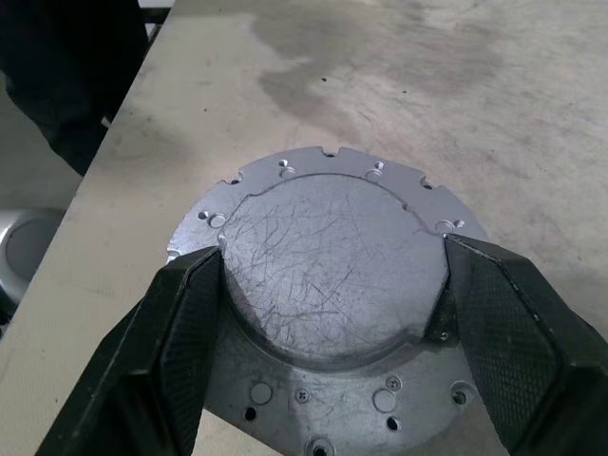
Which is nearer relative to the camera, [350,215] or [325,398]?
[325,398]

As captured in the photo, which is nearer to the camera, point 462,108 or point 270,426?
point 270,426

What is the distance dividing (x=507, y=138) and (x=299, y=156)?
0.119 meters

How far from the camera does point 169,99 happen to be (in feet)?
0.672

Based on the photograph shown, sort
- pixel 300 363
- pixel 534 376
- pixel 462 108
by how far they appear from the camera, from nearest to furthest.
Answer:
pixel 534 376 < pixel 300 363 < pixel 462 108

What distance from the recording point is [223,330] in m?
0.091

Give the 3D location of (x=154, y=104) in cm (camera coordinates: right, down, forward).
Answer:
(-8.0, -6.8, 20.3)

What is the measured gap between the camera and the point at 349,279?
0.092m

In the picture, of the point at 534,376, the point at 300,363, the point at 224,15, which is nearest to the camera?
the point at 534,376

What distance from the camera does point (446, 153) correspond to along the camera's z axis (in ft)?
0.576

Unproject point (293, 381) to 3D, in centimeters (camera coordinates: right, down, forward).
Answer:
(-0.2, 3.4, 8.3)

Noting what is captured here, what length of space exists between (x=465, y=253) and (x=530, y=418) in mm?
37

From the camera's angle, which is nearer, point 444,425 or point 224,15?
point 444,425

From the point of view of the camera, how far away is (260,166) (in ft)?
0.380

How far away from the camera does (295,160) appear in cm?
11.7

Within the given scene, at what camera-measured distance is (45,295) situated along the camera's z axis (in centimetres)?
14.1

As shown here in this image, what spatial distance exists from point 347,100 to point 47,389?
0.182 meters

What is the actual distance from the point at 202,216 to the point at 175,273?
0.104ft

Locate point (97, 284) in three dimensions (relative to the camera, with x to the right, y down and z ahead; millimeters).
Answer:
(-79, 22, 144)

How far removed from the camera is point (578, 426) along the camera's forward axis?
57 mm

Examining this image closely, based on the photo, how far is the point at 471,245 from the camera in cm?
8.9

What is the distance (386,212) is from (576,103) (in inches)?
6.23
